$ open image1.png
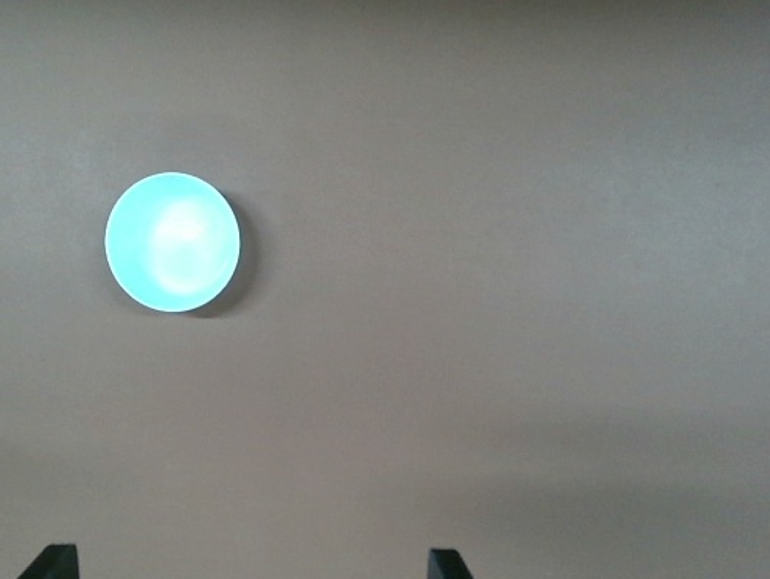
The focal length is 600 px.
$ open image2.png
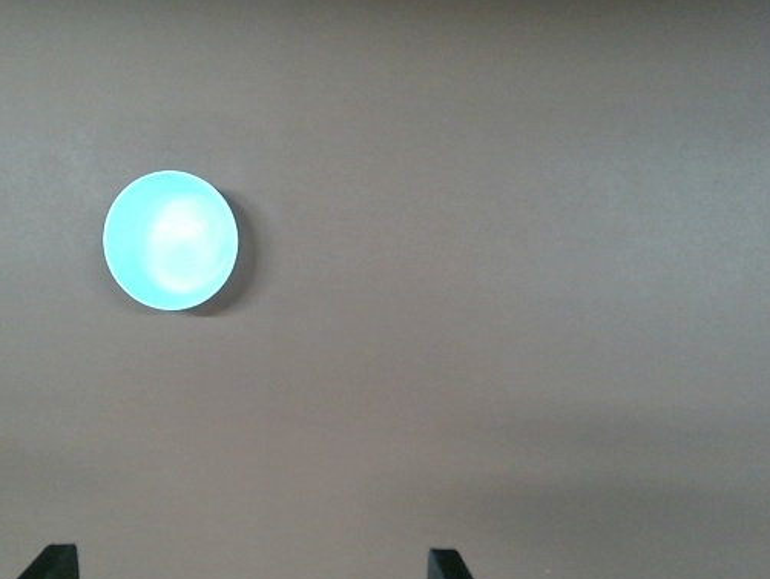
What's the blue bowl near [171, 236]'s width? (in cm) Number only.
12.2
